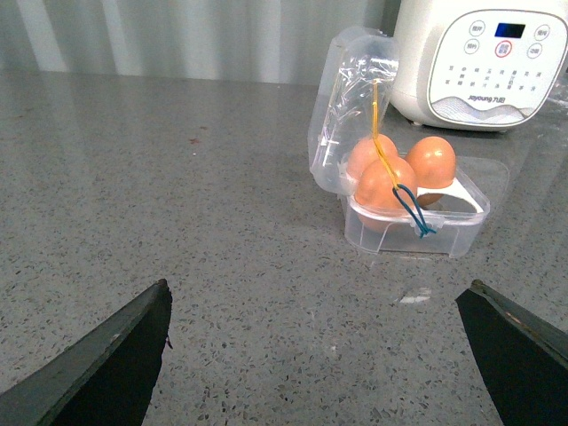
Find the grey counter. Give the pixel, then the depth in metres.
<178, 223>, 0.28 metres
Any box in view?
Yes.
